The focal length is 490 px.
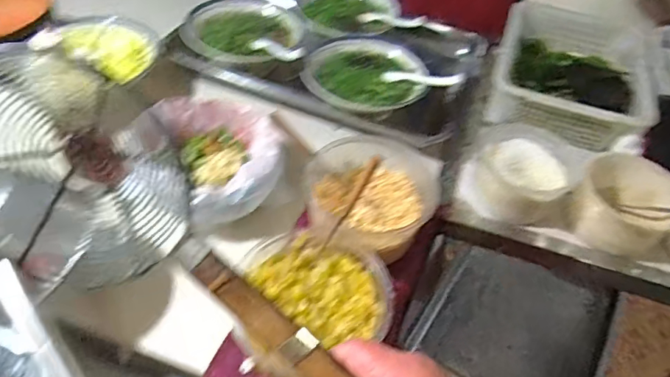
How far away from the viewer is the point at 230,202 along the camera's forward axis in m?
0.587

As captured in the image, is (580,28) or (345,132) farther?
(580,28)

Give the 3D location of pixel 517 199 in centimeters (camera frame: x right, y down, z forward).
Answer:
(23.9, 1.5, 64.2)

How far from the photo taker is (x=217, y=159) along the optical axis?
66.5cm

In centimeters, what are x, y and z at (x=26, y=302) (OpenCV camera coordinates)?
(-27.2, 10.1, 43.3)

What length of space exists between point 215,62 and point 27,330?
505 millimetres

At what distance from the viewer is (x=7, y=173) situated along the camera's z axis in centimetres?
46.9

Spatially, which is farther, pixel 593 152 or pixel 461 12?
pixel 461 12

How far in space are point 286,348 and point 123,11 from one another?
0.917 m

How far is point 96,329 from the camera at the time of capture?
52.9 cm

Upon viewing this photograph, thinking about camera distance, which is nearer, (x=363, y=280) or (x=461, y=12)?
(x=363, y=280)

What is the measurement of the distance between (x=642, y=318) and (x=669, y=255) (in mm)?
1145

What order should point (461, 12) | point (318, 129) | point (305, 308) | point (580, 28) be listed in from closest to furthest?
point (305, 308) < point (318, 129) < point (580, 28) < point (461, 12)

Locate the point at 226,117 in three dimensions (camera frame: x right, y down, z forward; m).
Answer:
(-0.154, -0.101, 0.696)

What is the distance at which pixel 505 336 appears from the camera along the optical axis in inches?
40.65

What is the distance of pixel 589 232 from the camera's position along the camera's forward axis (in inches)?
26.02

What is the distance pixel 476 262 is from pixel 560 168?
478 millimetres

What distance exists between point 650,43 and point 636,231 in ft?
1.474

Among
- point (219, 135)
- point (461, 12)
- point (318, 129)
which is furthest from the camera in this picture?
point (461, 12)

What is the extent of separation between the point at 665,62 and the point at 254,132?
2.383ft

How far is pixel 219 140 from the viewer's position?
27.12 inches

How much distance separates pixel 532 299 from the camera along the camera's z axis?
1072 mm

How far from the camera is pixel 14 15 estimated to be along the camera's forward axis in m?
0.826
